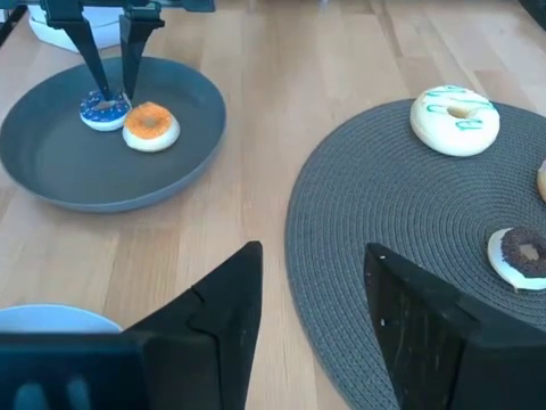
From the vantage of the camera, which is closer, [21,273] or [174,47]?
[21,273]

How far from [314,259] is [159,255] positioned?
11.8cm

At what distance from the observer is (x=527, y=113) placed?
398 millimetres

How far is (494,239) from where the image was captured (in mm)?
282

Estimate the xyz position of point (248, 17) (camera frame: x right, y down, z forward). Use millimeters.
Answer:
(-34, -260, 510)

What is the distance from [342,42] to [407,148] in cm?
20.2

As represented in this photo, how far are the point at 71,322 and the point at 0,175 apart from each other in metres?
0.174

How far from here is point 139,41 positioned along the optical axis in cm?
32.0

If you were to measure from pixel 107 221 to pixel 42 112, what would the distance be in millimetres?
152

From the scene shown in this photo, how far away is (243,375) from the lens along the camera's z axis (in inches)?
3.14

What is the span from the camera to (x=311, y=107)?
0.394 meters

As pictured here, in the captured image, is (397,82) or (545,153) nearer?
(545,153)

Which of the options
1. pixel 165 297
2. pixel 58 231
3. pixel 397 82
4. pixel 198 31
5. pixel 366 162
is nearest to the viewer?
pixel 165 297

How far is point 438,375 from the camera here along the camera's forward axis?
0.218 feet

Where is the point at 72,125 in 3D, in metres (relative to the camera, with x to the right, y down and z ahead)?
(-0.195, -0.077, 0.362)

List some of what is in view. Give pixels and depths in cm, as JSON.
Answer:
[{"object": "white donut", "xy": [453, 119], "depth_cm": 34.2}, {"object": "round woven mat", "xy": [396, 205], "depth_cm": 31.5}, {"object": "brown mini donut", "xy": [523, 253], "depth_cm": 26.8}]

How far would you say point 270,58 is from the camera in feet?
1.478

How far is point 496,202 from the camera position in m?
0.320
